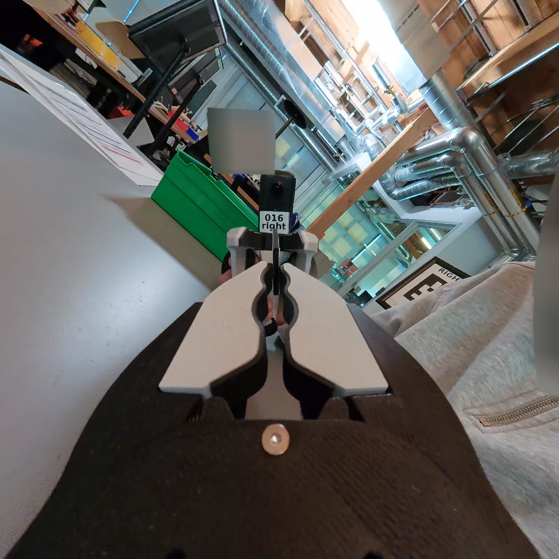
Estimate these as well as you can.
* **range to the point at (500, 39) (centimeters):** 220
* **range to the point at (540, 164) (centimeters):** 197
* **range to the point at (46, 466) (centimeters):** 10
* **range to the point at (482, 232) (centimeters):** 282
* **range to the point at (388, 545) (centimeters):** 4
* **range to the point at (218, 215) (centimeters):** 44
